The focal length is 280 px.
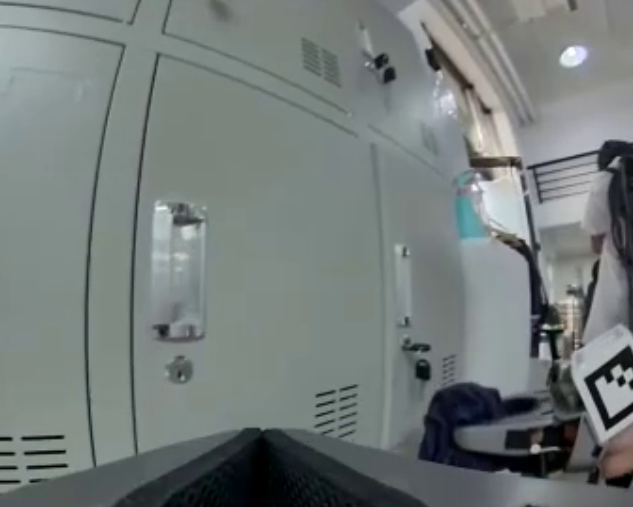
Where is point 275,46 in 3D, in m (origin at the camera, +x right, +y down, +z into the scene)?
(-0.039, -0.260, 0.321)

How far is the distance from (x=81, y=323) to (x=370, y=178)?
368 mm

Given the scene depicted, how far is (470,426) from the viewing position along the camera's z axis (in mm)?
243

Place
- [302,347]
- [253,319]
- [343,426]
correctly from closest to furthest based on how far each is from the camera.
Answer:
1. [253,319]
2. [302,347]
3. [343,426]

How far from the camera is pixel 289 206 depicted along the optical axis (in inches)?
11.28

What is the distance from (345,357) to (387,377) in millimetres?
89

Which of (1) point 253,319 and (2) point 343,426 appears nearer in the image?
(1) point 253,319

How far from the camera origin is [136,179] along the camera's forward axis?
18.7 centimetres

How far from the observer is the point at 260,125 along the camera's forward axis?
0.918 ft

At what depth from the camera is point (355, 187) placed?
36.7 cm

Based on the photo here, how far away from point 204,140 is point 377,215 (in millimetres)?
243

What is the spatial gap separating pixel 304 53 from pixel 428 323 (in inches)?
17.05

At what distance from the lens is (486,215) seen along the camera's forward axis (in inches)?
30.45

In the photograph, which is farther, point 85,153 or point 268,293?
point 268,293

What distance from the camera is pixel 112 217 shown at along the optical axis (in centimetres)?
17.1

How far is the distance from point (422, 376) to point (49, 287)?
0.398 m

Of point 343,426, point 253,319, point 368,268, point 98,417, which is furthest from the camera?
point 368,268

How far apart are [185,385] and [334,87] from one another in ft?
1.329

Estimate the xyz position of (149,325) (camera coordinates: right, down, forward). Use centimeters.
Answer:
(-11.9, 5.0, 17.6)

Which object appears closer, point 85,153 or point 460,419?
point 85,153

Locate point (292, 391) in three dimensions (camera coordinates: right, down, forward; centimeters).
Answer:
(-1.9, 13.2, 25.4)

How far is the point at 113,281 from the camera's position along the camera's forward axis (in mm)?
164

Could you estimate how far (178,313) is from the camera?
0.633ft
